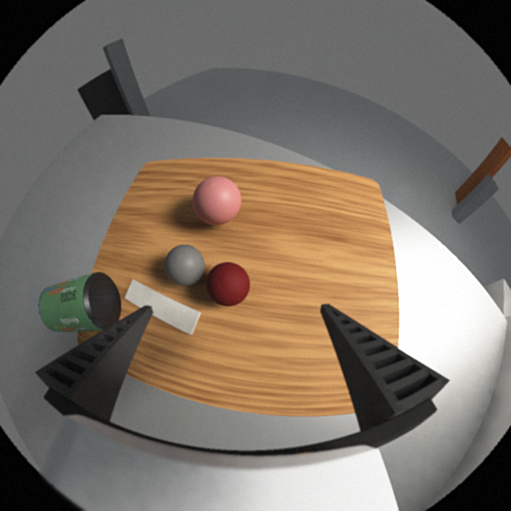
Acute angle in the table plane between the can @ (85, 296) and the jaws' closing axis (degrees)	11°
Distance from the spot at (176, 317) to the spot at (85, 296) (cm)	10.1 centimetres
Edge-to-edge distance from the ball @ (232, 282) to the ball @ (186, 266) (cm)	0.8 centimetres
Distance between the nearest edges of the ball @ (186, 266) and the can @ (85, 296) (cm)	7.8 centimetres
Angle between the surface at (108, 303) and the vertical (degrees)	0°
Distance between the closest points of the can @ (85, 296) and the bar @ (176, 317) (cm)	0.8 centimetres
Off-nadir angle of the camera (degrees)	23°
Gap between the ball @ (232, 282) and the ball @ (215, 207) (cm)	4.8 centimetres
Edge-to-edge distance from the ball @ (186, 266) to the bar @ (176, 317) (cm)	2.0 centimetres
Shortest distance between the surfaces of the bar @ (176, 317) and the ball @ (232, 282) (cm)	2.3 centimetres
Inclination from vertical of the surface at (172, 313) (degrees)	90°
